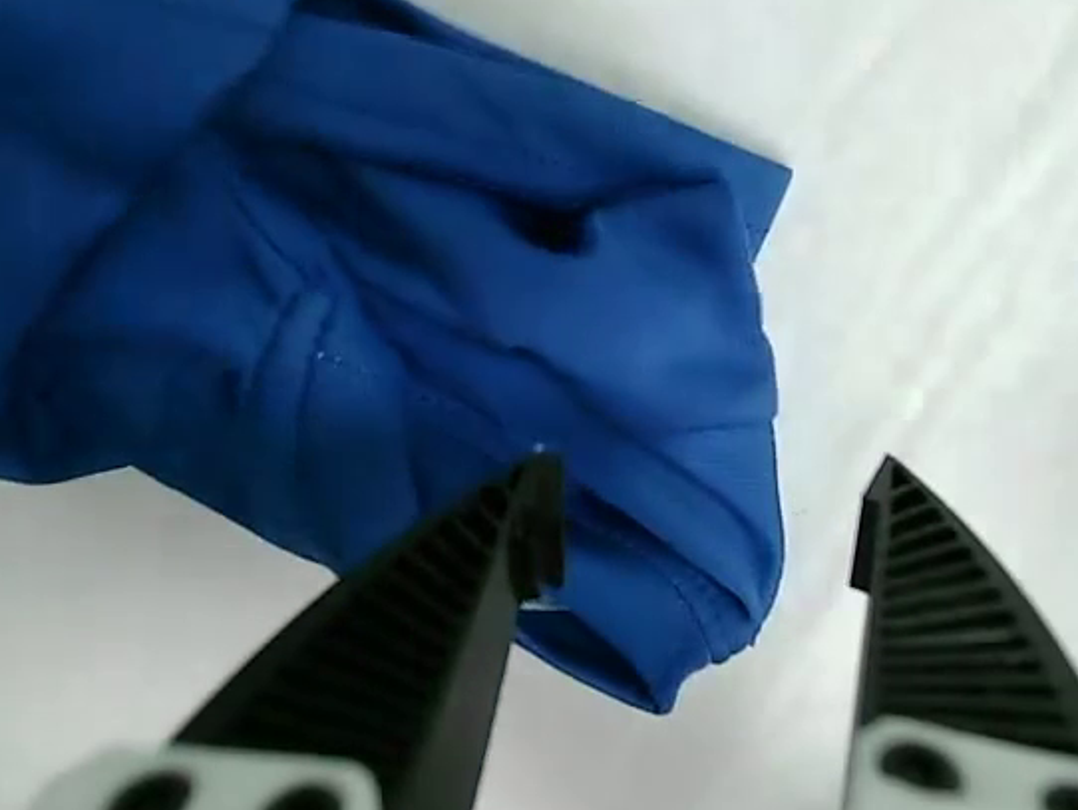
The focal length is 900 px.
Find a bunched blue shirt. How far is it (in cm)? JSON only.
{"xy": [428, 277], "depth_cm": 14.8}
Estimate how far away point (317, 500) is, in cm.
15.9
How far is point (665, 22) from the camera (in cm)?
15.3
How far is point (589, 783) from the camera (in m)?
0.211
